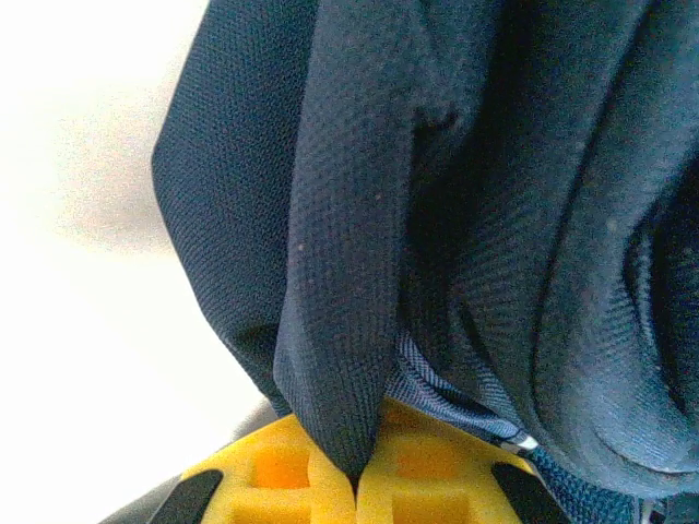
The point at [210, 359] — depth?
128mm

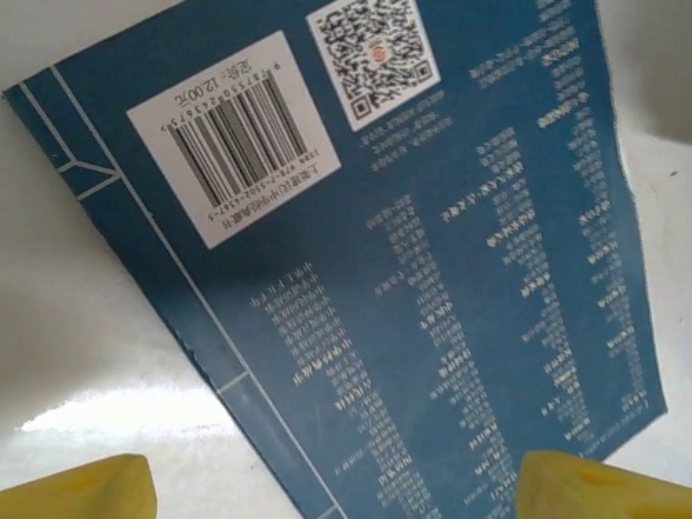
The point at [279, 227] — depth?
111mm

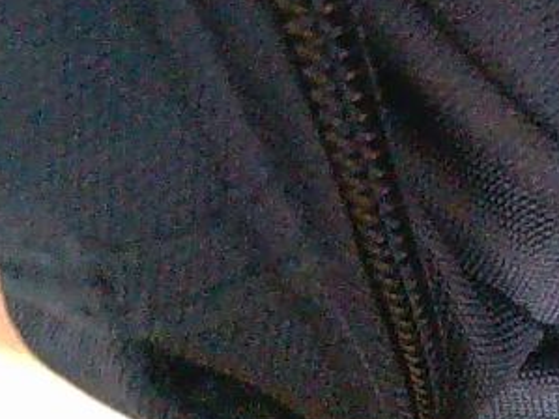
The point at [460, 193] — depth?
81mm

